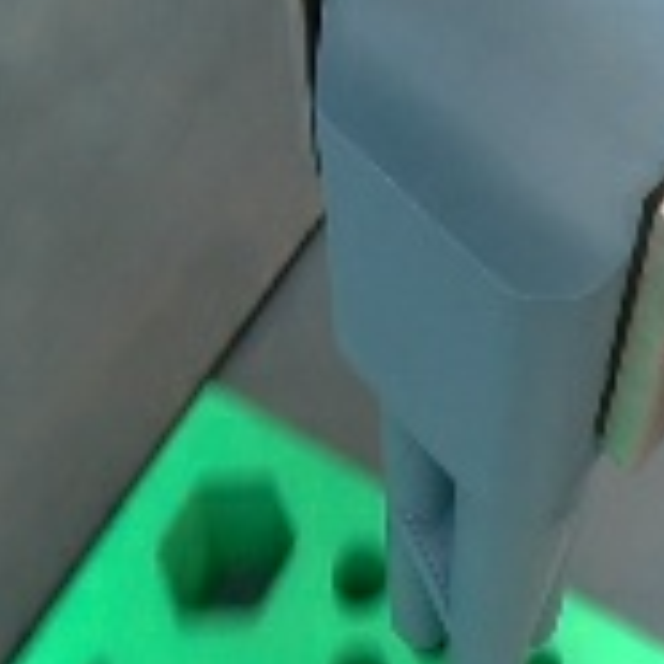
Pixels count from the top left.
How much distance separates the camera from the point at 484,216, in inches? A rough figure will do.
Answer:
5 in
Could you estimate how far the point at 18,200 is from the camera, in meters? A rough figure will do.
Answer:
0.38 m
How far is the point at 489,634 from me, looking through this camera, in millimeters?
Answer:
176 mm
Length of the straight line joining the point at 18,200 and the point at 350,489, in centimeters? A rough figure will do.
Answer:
18 cm
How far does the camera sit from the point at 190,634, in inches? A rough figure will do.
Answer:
12 in
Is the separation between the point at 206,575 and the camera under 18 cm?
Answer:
No
